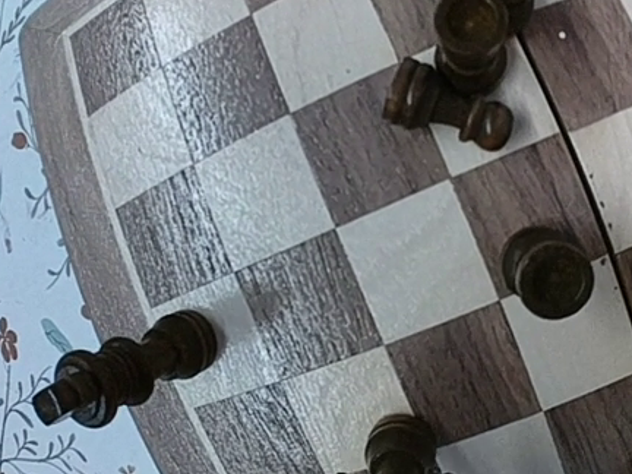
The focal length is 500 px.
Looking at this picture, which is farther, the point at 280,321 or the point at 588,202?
the point at 280,321

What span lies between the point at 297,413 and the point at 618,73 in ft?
0.384

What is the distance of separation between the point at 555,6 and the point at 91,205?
0.455ft

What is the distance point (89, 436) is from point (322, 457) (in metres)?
0.112

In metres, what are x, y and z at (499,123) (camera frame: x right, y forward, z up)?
(0.038, 0.096, 0.024)

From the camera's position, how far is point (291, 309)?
0.407 ft

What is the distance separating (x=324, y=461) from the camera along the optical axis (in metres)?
0.125

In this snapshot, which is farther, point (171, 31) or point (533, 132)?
point (171, 31)

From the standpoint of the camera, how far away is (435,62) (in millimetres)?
105

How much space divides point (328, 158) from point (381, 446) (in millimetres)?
69

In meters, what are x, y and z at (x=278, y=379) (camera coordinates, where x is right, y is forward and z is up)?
(-0.010, 0.127, -0.037)

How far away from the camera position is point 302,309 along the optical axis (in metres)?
0.123

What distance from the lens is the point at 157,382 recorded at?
0.138 m

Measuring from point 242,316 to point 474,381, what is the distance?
0.061m

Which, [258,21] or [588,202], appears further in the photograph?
[258,21]

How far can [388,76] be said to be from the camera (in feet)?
0.373

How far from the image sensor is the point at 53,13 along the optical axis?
0.474ft

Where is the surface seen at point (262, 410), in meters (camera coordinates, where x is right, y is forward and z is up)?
(-0.015, 0.129, -0.046)

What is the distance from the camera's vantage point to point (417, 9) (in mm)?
110

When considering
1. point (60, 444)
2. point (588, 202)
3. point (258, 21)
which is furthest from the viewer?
point (60, 444)

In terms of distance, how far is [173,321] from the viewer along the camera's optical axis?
0.407 feet

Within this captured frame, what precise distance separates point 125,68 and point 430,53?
88 millimetres

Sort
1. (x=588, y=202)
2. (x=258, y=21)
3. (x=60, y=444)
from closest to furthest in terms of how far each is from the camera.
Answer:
(x=588, y=202) < (x=258, y=21) < (x=60, y=444)
